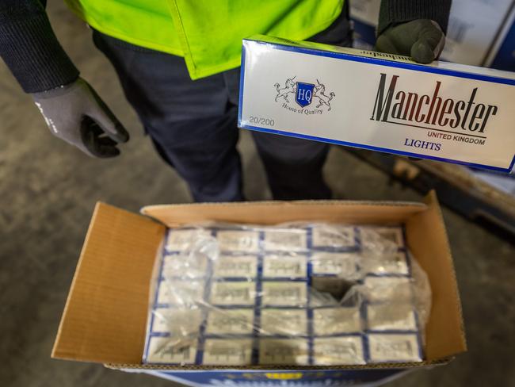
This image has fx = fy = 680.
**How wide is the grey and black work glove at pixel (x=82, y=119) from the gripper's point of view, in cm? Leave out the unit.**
9.2

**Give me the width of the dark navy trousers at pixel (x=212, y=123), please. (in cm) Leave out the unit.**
41.4

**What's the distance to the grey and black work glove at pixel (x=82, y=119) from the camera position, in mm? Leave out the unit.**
1133

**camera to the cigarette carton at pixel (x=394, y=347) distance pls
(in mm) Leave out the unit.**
1158

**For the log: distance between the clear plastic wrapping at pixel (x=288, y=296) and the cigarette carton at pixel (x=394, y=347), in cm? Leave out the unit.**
20.3

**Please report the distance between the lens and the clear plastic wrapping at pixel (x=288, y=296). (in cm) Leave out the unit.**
121.0

